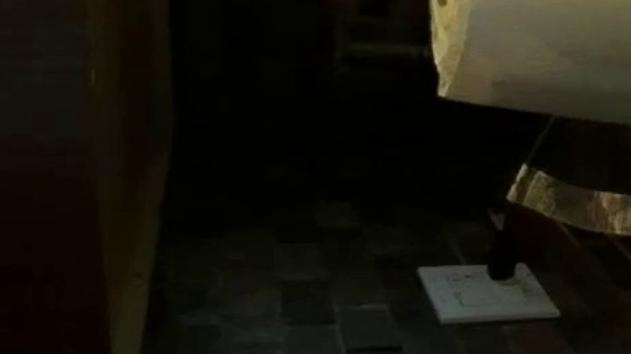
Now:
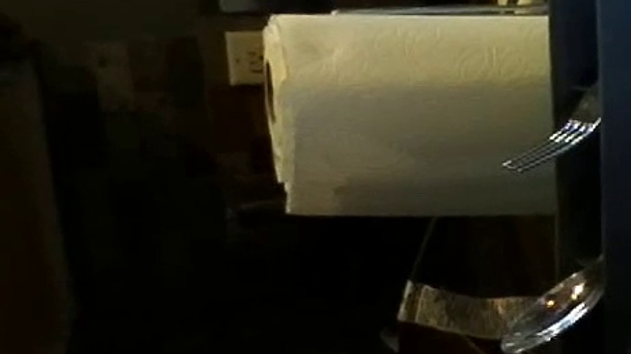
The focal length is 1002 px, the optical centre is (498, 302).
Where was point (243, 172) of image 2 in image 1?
[353, 11]
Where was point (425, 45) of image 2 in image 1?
out of view
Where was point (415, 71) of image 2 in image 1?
out of view
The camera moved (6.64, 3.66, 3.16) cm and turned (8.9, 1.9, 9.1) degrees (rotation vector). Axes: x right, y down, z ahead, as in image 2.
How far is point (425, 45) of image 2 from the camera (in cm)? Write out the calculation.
In image 1: out of view, so can't triangulate
Depth: about 66.3 cm
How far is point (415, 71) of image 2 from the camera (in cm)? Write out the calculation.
In image 1: out of view, so can't triangulate
Depth: about 65.4 cm
